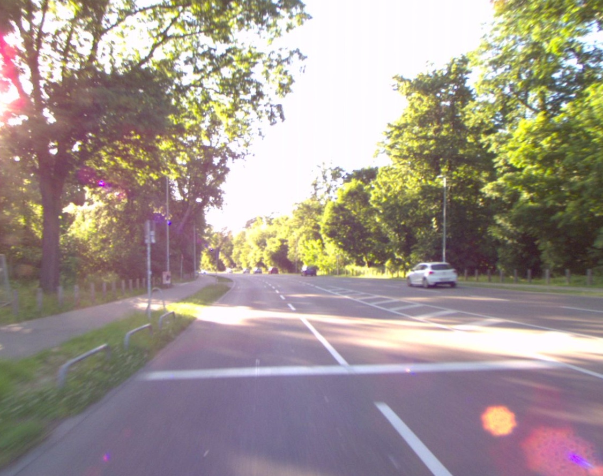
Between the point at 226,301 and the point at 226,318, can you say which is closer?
the point at 226,318

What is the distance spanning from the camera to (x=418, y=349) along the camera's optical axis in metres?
9.33

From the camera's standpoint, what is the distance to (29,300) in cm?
1717

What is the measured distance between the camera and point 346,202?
68324 mm

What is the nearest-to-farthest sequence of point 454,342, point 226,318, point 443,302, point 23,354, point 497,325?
point 23,354
point 454,342
point 497,325
point 226,318
point 443,302

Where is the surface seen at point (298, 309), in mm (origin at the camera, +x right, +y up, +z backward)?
(-207, -2675, -17844)

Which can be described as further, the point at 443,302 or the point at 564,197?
the point at 564,197

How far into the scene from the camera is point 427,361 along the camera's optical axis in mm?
8270

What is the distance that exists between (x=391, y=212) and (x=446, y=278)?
76.8ft

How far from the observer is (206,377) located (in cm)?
733

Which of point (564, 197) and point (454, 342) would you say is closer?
point (454, 342)

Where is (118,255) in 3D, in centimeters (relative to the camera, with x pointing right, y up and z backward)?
(-1202, -117, -3067)

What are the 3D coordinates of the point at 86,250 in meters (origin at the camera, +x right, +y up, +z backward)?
(-14.05, -0.86, -30.30)

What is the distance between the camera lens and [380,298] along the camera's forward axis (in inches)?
862

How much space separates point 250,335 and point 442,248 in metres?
35.6

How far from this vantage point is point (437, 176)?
46.2 m

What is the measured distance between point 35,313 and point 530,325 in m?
14.7

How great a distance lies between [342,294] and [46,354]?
58.5 feet

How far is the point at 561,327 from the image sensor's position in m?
11.7

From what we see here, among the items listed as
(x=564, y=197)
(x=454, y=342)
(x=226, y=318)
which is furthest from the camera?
(x=564, y=197)

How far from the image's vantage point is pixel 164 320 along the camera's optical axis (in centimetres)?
1346

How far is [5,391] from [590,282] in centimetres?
2752

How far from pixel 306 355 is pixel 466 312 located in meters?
8.18
